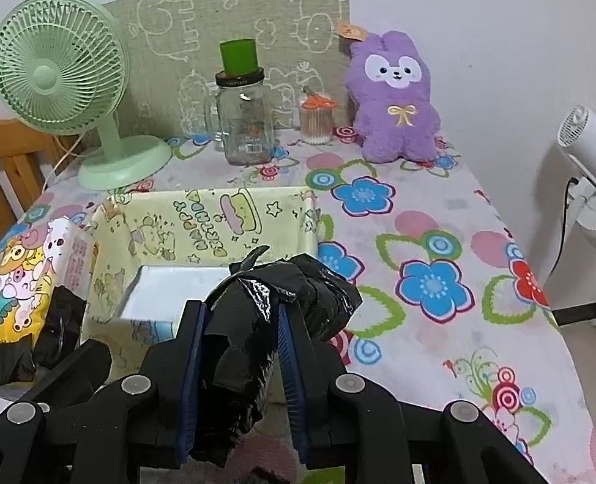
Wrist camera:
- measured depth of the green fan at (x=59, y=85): 0.389m
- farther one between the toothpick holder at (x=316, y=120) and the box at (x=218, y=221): the toothpick holder
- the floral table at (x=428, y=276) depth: 0.371m
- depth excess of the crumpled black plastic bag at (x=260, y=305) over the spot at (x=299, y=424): 0.042m
